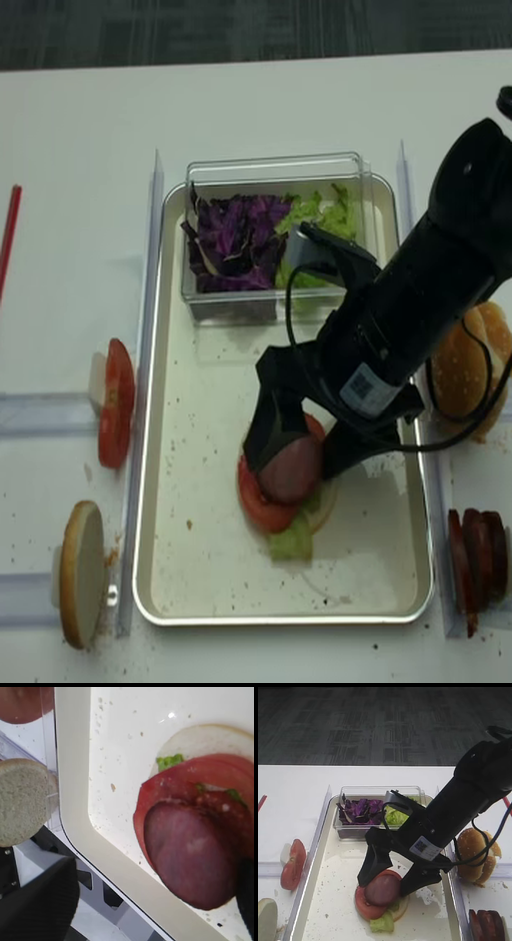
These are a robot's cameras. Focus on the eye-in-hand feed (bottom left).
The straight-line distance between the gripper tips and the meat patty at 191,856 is 0.02 metres.
